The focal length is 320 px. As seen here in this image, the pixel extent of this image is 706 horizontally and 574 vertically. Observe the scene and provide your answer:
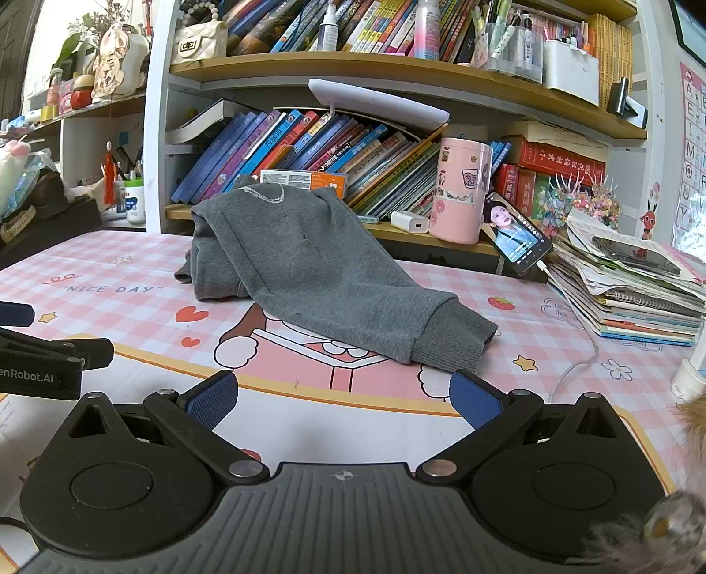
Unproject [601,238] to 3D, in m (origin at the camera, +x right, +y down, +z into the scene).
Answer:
(0.392, -0.084, 0.375)

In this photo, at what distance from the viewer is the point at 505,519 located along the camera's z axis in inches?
1.56

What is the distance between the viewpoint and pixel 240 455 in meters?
0.061

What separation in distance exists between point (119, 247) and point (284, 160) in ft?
1.113

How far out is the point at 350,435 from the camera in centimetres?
18.5

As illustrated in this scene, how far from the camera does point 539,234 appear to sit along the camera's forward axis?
0.446 meters

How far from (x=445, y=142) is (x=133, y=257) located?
0.515m

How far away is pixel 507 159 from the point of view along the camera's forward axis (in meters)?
0.556

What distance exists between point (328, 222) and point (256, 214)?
0.093 meters

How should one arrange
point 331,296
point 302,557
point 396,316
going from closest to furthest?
point 302,557
point 396,316
point 331,296

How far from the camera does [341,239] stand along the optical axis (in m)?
0.395

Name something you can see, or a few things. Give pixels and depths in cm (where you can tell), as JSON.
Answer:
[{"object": "ribbed cuff", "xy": [454, 345], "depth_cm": 25.1}, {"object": "white charging cable", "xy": [596, 348]}, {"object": "pink stickered tumbler", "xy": [461, 189], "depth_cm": 45.9}, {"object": "propped black smartphone", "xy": [519, 238], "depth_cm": 46.9}]

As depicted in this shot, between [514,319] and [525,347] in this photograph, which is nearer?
[525,347]

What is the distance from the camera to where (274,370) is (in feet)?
0.778

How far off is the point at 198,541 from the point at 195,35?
0.690 metres

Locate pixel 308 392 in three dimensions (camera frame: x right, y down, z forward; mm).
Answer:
(-22, 68, 219)

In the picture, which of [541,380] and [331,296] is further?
[331,296]

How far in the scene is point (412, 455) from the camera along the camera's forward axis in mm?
172
